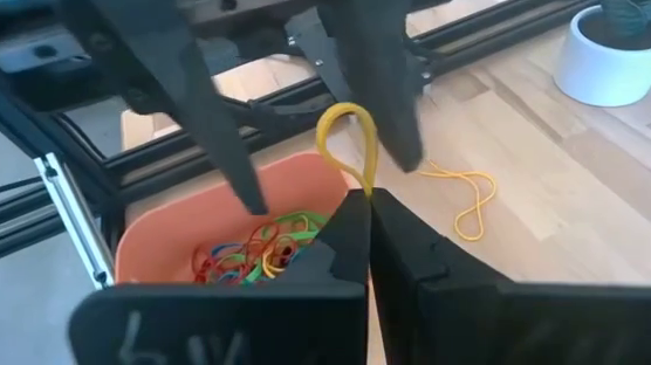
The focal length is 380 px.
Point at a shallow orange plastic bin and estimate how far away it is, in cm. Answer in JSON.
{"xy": [205, 220], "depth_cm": 36.0}
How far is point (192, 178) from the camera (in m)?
0.469
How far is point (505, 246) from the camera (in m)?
0.347
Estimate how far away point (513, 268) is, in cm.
33.2
